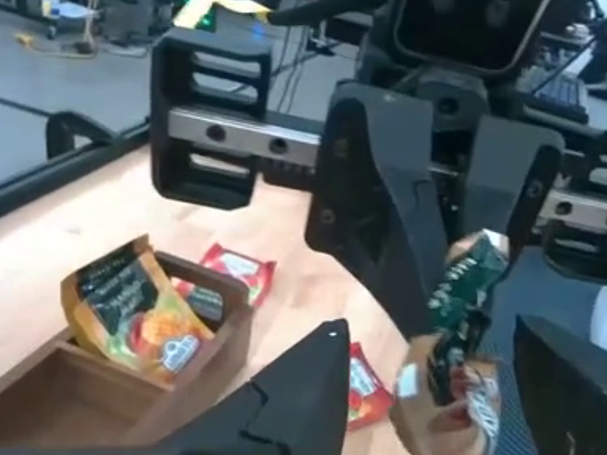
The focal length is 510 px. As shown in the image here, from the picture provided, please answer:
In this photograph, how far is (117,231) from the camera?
0.479m

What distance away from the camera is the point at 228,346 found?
329mm

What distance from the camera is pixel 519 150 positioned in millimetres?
147

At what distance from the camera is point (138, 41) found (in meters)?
4.193

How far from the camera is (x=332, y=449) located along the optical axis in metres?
0.085

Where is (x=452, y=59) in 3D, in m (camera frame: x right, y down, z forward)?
(0.052, -0.059, 0.174)

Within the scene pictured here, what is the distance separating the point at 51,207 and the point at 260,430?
0.488 metres

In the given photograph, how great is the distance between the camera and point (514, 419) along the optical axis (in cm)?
34.2

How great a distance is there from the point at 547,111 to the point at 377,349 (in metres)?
0.762

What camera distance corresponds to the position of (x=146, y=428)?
0.880 feet

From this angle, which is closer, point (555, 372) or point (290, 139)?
point (555, 372)

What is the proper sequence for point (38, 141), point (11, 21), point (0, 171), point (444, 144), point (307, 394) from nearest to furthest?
point (307, 394), point (444, 144), point (0, 171), point (38, 141), point (11, 21)

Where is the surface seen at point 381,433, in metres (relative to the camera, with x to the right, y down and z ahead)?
(0.050, 0.132, 0.320)

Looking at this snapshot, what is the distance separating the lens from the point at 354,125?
5.87 inches

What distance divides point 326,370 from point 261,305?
34.2cm

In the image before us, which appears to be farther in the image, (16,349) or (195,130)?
(16,349)

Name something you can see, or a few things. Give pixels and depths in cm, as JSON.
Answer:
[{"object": "brown wooden tray", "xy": [13, 402], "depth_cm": 28.5}, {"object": "orange sachet", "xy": [130, 307], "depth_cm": 31.4}]

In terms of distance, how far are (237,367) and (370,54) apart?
0.784 feet
